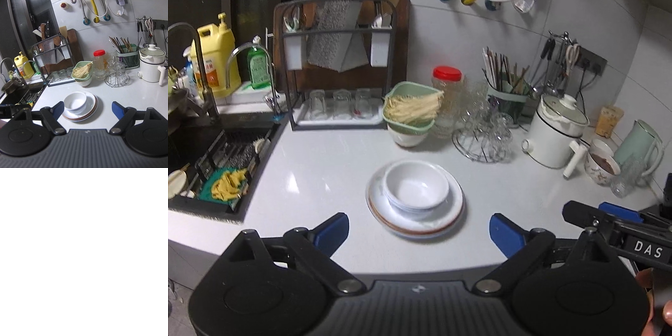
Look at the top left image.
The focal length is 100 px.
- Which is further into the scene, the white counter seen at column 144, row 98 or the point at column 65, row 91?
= point at column 65, row 91
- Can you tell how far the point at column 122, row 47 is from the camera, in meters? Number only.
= 0.630
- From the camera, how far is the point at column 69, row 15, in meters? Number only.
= 0.596
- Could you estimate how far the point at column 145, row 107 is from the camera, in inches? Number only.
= 15.0
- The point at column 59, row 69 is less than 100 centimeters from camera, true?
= yes
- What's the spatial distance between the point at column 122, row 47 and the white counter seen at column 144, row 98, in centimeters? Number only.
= 40.5
